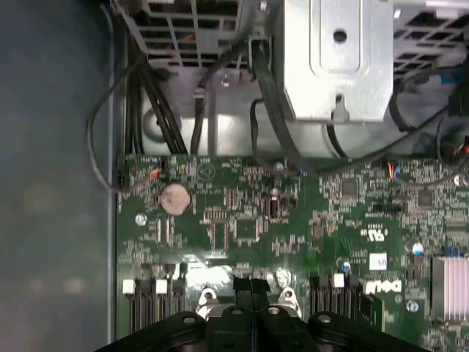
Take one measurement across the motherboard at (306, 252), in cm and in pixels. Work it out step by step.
Real size ~ 25.2 cm
Opposite edges: (116, 250), (464, 255)
Apparent size = sqrt((464 - 116)**2 + (255 - 250)**2) = 348 px
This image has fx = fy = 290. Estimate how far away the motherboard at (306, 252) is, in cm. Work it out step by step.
Distance = focal length * real size / apparent size = 290 * 25.2 / 348 = 21.0 cm
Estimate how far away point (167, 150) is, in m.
0.22
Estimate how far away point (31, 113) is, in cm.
10.9
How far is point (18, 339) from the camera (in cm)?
10.3
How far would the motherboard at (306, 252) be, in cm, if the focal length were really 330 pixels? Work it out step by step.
Distance = focal length * real size / apparent size = 330 * 25.2 / 348 = 23.9 cm
